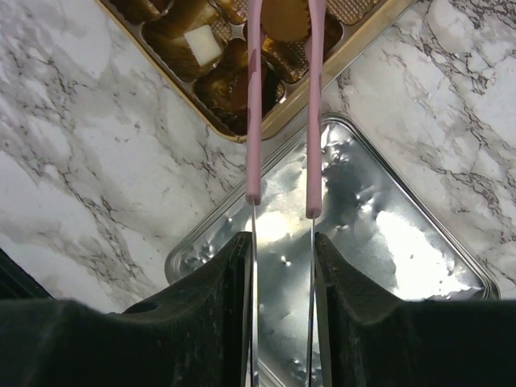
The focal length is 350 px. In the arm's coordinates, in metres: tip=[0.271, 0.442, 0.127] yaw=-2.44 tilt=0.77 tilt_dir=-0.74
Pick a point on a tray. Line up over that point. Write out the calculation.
Tray: at (380, 226)
Going straight down, the gripper lands at: (308, 204)
Offset right in the image ≈ 0.052 m
Offset up in the image ≈ -0.015 m
Image right, in the arm's axes = (cos(yaw), sin(yaw)) = (cos(-2.44), sin(-2.44)) = (-0.764, -0.645)
Image up, in the arm's axes = (-sin(yaw), cos(yaw)) = (0.645, -0.764)
Move = offset right × image right + offset up × image up = 0.052 × (-0.764, -0.645) + (-0.015) × (0.645, -0.764) = (-0.049, -0.022) m
Goal = tip + move = (0.271, 0.442) + (-0.049, -0.022) = (0.222, 0.420) m
Distance to move = √((-0.049)² + (-0.022)²) = 0.054 m
Lined up to begin with (within 0.02 m)? 0.054 ≥ 0.02, so no
